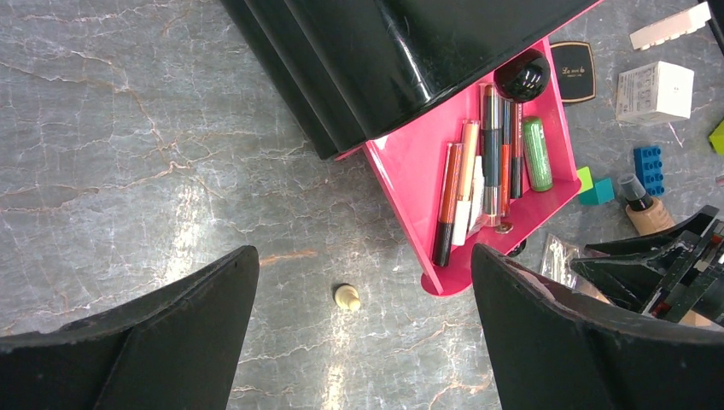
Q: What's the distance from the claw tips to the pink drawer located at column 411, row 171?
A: 0.149 meters
